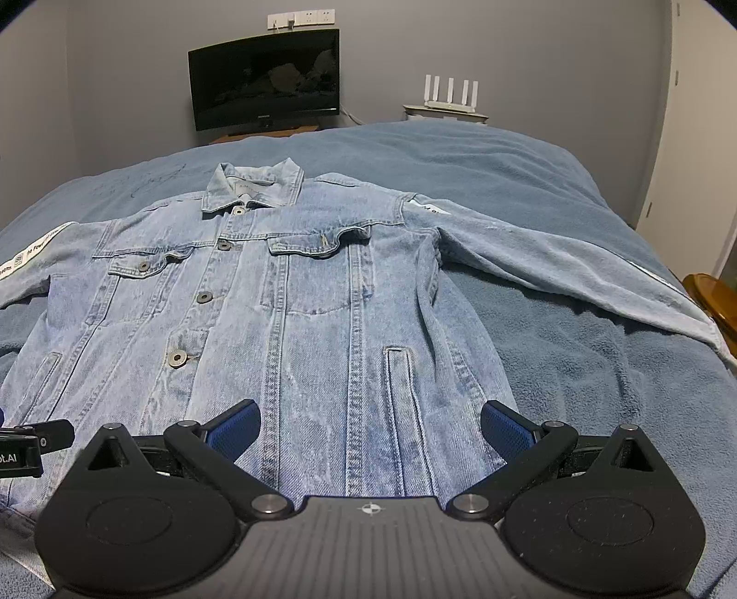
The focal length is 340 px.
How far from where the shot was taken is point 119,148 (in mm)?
1473

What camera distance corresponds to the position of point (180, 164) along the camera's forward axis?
2.400ft

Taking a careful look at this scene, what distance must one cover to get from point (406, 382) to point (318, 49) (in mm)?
1716

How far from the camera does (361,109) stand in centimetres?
154.7

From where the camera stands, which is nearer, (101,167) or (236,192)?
(236,192)

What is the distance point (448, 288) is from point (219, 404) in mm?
238

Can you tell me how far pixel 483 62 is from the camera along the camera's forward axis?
53.75 inches

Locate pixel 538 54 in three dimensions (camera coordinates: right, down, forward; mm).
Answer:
(957, -1492, 1293)

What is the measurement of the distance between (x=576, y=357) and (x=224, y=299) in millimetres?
342

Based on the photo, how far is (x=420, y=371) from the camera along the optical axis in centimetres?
25.4

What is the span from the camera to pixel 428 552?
0.144ft

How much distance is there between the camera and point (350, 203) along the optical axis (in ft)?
1.573

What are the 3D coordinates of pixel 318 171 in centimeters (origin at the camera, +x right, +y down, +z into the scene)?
(-9.7, -28.7, 60.9)

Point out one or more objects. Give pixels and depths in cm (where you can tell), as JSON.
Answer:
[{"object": "dark monitor", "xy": [265, 79], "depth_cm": 132.5}, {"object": "white router", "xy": [449, 102], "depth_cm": 152.2}, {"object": "light blue denim jacket", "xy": [286, 323], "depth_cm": 29.5}, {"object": "wooden stool", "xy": [714, 295]}, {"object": "blue blanket", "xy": [576, 369], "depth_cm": 25.6}]

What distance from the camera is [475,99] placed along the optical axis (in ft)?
4.921

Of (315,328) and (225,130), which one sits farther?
(225,130)

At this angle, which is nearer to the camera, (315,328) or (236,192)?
(315,328)

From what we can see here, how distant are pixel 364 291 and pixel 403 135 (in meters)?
0.606
